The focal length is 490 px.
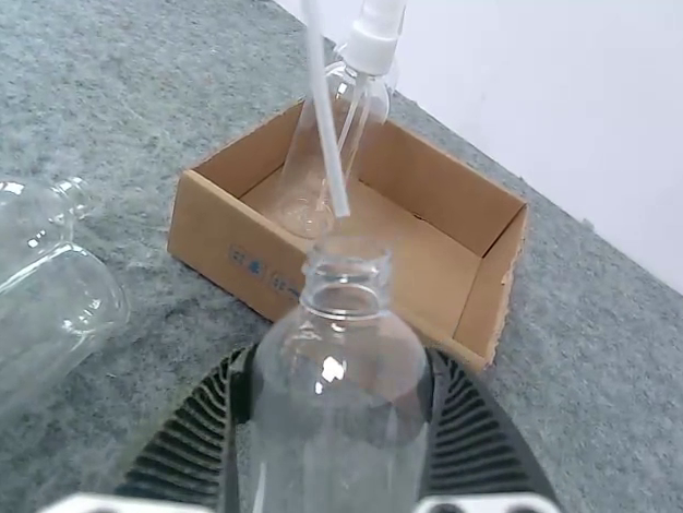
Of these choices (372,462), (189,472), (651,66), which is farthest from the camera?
(651,66)

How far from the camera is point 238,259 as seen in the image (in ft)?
0.775

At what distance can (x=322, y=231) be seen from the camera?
310 millimetres

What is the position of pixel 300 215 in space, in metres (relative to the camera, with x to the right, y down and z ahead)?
(-0.026, -0.026, 0.307)

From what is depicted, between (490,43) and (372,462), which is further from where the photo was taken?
(490,43)

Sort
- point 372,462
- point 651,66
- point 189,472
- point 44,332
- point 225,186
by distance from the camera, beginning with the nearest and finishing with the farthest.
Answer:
point 189,472, point 372,462, point 44,332, point 225,186, point 651,66

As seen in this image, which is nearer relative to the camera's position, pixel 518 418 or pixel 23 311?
pixel 23 311

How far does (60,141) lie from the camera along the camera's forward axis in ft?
0.928

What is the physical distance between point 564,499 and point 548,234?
0.224 metres

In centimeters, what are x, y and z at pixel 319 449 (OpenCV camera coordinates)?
(-0.5, 4.2, 10.8)

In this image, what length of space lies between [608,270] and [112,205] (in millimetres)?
376

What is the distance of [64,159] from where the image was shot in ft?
0.902

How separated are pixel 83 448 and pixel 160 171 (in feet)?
0.540

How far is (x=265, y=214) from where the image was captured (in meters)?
0.299

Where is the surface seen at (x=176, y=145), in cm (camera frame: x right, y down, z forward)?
(-10.5, -7.0, 31.6)

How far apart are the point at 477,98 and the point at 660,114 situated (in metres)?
0.146

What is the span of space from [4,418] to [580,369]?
31.0cm

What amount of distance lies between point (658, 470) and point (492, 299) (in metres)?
0.149

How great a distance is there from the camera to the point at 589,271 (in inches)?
15.62

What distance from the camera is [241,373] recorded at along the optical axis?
0.369 ft

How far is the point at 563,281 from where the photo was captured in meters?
0.374

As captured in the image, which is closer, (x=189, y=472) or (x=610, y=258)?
(x=189, y=472)

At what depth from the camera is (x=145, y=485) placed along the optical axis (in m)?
0.078
